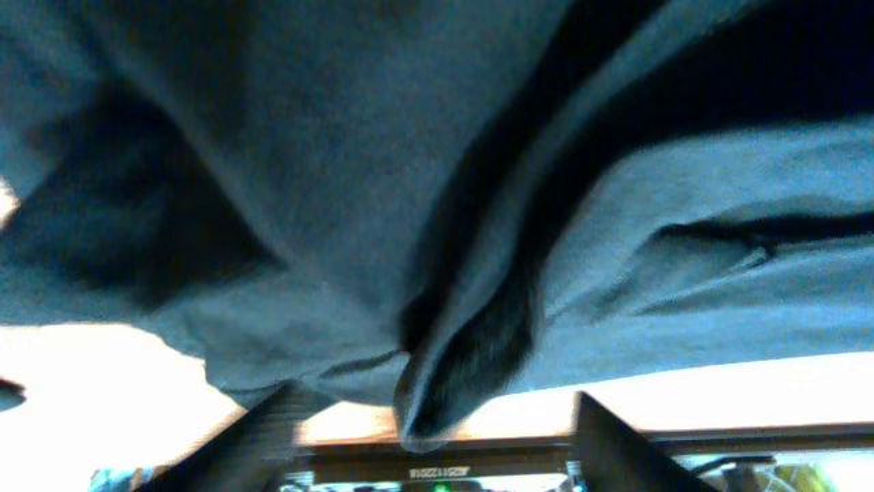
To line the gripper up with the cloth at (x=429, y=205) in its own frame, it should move 1 mm left and 37 mm up.
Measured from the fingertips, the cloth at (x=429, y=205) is 43 mm away.
